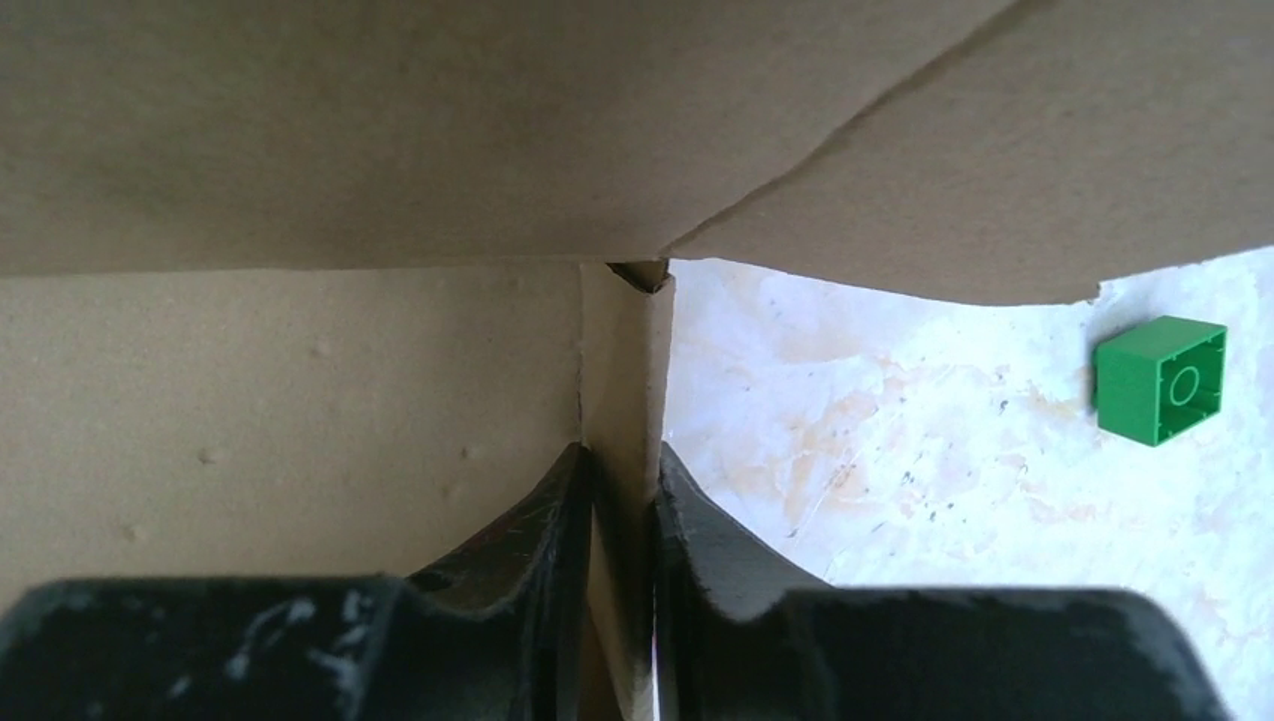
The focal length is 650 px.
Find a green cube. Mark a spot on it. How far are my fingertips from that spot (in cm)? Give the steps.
Where the fingertips would meet: pixel (620, 454), depth: about 14.9 cm
Green cube: pixel (1160, 364), depth: about 19.8 cm
Forward = object depth - fingertip depth = 19.8 - 14.9 = 4.9 cm
Right of the fingertips: about 16.5 cm
Down from the fingertips: about -2.1 cm
Straight-line distance = sqrt(forward^2 + right^2 + down^2) = sqrt(4.9^2 + 16.5^2 + (-2.1)^2) = 17.3 cm
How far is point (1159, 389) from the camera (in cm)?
20.0
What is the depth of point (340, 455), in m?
0.14
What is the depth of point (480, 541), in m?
0.09
